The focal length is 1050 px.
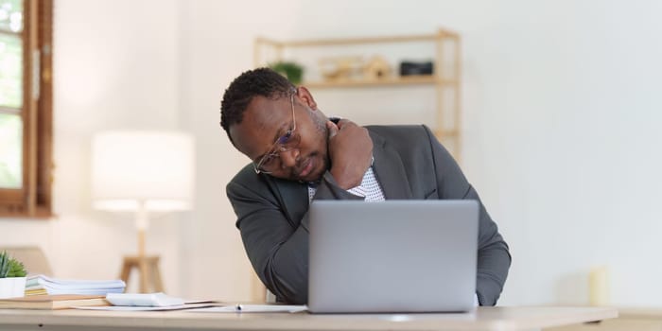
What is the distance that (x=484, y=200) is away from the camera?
510 centimetres

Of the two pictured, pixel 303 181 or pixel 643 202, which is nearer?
pixel 303 181

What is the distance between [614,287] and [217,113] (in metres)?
2.26

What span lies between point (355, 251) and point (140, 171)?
329 centimetres

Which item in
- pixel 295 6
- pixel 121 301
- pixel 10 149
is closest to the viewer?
pixel 121 301

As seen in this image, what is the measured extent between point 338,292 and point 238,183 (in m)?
0.78

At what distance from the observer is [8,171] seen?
4.71 m

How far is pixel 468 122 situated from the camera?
203 inches

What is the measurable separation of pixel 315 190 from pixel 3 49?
2.76 meters

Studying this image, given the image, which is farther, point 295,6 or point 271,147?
point 295,6

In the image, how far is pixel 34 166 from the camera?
479 cm

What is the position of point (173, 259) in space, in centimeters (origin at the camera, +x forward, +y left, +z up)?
(566, 85, -51)

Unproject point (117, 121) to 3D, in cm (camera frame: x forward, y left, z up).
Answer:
(535, 109, 22)

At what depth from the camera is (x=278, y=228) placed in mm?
2326

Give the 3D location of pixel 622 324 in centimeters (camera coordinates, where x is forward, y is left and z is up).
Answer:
(252, -70, -38)

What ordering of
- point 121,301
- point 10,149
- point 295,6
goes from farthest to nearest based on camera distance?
point 295,6
point 10,149
point 121,301

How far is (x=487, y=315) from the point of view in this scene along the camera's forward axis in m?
1.72

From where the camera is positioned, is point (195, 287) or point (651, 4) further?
point (195, 287)

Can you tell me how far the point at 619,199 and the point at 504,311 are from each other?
3.18m

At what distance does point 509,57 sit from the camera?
509 centimetres

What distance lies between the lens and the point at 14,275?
88.3 inches

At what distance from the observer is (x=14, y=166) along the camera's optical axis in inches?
187

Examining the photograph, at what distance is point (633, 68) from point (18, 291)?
341 cm
